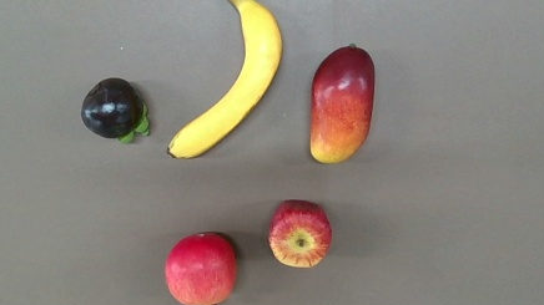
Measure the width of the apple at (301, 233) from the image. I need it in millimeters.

About 63 mm.

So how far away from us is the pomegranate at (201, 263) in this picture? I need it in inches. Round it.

Close to 20 in.

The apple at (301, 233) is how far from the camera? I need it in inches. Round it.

That's 19 in.

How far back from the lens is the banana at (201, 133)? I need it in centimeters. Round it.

About 50 cm from the camera.

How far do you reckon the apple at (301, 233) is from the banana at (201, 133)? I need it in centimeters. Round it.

About 14 cm apart.

